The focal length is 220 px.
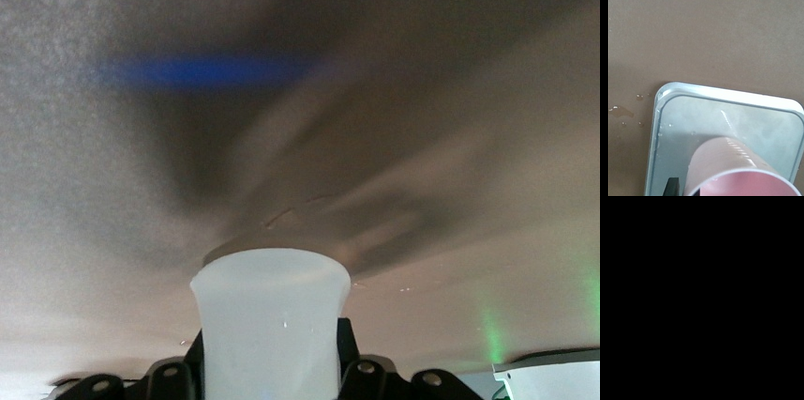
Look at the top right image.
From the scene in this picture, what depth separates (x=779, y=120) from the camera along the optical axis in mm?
204

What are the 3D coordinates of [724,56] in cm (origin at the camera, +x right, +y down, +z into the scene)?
(1.8, -3.9, 22.2)

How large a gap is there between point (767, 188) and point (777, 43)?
0.445 ft

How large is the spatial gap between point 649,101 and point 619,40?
0.209 ft

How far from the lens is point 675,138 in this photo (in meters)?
0.196

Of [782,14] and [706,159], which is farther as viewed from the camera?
[782,14]

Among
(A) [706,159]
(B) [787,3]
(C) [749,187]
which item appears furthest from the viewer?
(B) [787,3]

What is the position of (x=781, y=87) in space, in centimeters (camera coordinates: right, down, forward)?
(7.7, -1.1, 23.4)

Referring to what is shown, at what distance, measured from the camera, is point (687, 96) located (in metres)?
0.192

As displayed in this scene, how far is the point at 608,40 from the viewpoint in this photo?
0.209m

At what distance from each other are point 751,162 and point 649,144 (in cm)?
12.4

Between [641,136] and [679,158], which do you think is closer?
[679,158]

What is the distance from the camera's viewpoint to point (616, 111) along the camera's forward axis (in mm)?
222

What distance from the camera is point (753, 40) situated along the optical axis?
22.2cm

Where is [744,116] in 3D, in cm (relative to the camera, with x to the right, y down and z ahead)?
(3.4, 1.6, 20.0)

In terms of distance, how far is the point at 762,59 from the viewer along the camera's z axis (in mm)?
227

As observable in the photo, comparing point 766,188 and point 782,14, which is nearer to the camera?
point 766,188

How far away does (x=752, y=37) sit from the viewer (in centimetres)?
22.1

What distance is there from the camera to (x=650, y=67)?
0.217 meters

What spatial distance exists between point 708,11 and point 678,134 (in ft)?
0.380

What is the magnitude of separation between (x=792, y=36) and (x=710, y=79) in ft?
0.294

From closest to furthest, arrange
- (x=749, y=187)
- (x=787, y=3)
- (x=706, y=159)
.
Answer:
(x=706, y=159)
(x=749, y=187)
(x=787, y=3)

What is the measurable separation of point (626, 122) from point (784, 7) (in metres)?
0.190
